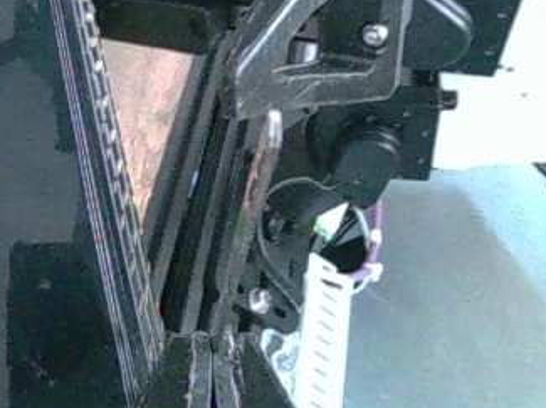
What depth would a depth sensor at the camera report for the spot at column 503, row 104 in millimetres? A rough figure will do.
Answer: 352 millimetres
Next: the spot at column 343, row 71 or the spot at column 219, row 365, which is closer to the camera?
Answer: the spot at column 219, row 365
What's the straight distance from the spot at column 343, row 71 over to the spot at column 503, row 104 in millimetres? A rough figure will do.
Answer: 188 millimetres
